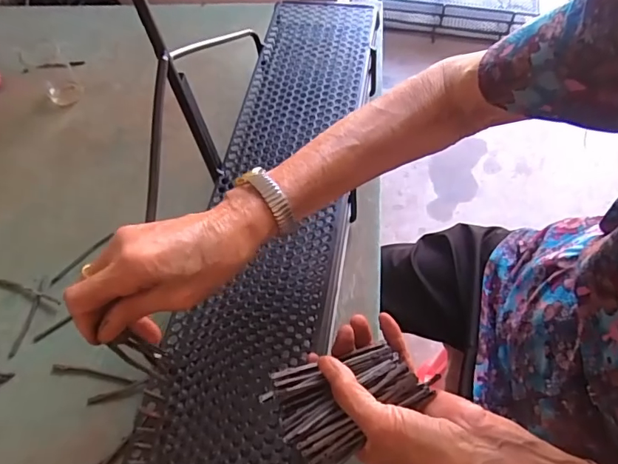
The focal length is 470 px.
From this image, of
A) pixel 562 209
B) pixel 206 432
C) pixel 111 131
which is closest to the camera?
pixel 206 432

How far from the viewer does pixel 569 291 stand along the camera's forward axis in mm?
413

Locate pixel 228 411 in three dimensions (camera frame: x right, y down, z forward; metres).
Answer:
(-0.066, 0.150, 0.396)

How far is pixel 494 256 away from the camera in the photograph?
57.2cm

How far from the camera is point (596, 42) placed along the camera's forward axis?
0.28 meters

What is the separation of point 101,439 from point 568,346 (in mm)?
449

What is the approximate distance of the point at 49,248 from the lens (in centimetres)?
61.3

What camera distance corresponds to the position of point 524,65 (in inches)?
12.84

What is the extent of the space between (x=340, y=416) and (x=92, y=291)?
0.19m

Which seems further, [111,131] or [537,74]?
[111,131]

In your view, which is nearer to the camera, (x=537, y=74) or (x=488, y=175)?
(x=537, y=74)

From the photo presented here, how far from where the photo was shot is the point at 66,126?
2.398ft

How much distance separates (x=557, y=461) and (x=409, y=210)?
1.05 metres

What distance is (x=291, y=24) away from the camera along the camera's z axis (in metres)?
0.65

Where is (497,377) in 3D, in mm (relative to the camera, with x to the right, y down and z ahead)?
(213, 165, 517)

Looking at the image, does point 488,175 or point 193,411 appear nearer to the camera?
point 193,411

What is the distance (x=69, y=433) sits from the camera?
48.7 centimetres

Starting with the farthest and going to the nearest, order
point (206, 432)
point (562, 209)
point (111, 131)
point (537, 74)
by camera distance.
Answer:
point (562, 209), point (111, 131), point (206, 432), point (537, 74)

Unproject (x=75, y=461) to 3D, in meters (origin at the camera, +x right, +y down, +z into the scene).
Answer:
(-0.226, 0.222, 0.472)

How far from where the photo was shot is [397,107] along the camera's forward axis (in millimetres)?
401

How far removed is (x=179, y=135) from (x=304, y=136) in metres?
0.18

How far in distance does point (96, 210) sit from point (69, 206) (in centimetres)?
4.1

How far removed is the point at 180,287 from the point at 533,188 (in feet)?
4.07
